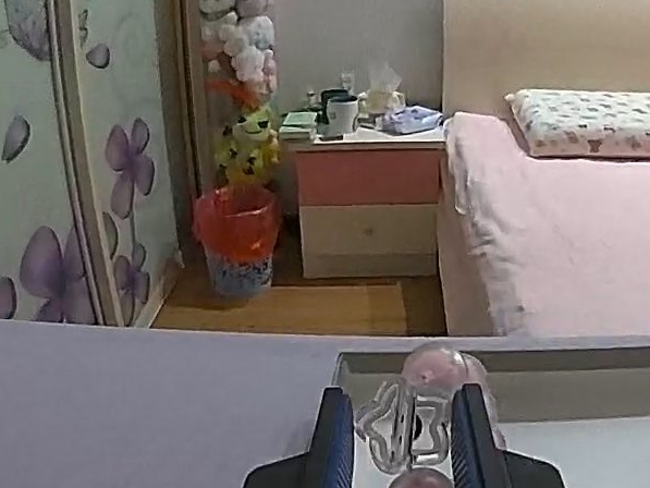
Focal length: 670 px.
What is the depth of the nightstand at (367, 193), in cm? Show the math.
Physical size ≈ 46.7 cm
Opposite edges: (367, 127), (369, 277)
Size in pixels = √((369 − 367)² + (277 − 127)²) = 150 px
Distance from the camera = focal length × physical size / size in pixels = 670 × 46.7 / 150 = 208.6 cm
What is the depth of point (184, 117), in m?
2.157
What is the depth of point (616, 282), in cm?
117.5
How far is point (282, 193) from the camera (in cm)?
218.0
